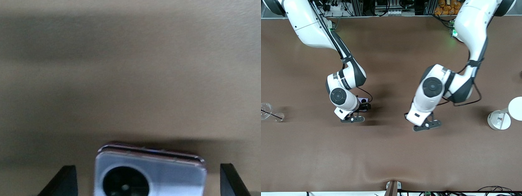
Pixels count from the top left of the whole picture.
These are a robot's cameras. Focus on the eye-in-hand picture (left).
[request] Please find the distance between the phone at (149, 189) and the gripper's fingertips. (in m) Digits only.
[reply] 0.013
